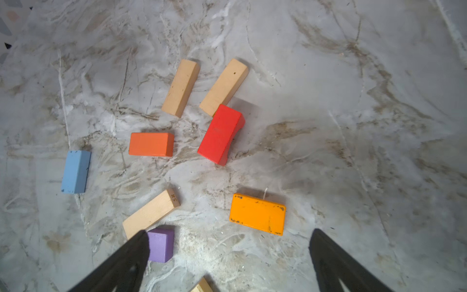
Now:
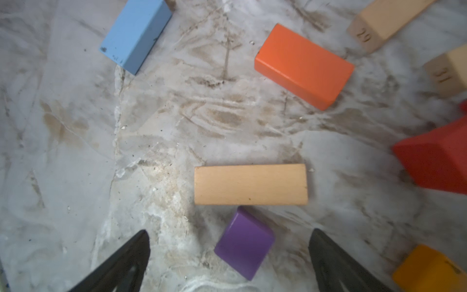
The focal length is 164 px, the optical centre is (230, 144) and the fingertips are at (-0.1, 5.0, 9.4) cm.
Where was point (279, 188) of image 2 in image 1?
[160, 207]
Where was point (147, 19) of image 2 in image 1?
[77, 163]
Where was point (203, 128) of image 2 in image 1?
[125, 198]
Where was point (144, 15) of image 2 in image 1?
[75, 162]
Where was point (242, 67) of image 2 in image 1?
[131, 157]
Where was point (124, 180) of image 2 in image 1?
[97, 251]
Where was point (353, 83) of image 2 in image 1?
[179, 135]
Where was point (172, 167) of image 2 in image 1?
[118, 228]
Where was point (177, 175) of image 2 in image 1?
[121, 231]
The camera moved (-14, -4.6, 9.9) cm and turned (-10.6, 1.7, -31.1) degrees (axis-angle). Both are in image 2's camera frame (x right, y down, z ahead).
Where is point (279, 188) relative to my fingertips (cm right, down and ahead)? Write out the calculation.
In image 1: (160, 207)
Lens distortion: small
Without the rotation = (160, 207) rotated by (10.6, -1.7, 31.1) degrees = (142, 131)
Disparity in x = 142 - 279 = -137 px
Pixels from centre = 142 - 230 = -88 px
Depth = (focal length · move right - pixels from centre · move ahead) / disparity = (164 · (-14) - (-88) · 9.9) / (-137) = (-2296 - (-871.2)) / (-137) = -1424.8 / (-137) = 10.4 cm
Right of the camera ≈ 3.1 cm
Down from the camera ≈ 2.6 cm
Offset = (right, down, depth) - fingertips = (3.1, 2.6, 10.4) - (-0.1, 5.0, 9.4) = (3.2, -2.4, 1.0) cm
Between the fingers? no
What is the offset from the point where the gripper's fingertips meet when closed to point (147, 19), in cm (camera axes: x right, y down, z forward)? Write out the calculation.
In image 1: (77, 163)
Lens distortion: small
Without the rotation = (77, 163) rotated by (10.6, -1.7, 31.1) degrees = (82, 45)
Disparity in x = 82 - 147 = -65 px
Pixels from centre = 82 - 230 = -148 px
Depth = (focal length · move right - pixels from centre · move ahead) / disparity = (164 · (-14) - (-148) · 9.9) / (-65) = (-2296 - (-1465.2)) / (-65) = -830.8 / (-65) = 12.8 cm
Right of the camera ≈ -6.5 cm
Down from the camera ≈ -9.2 cm
Offset = (right, down, depth) - fingertips = (-6.5, -9.2, 12.8) - (-0.1, 5.0, 9.4) = (-6.4, -14.2, 3.4) cm
Between the fingers? no
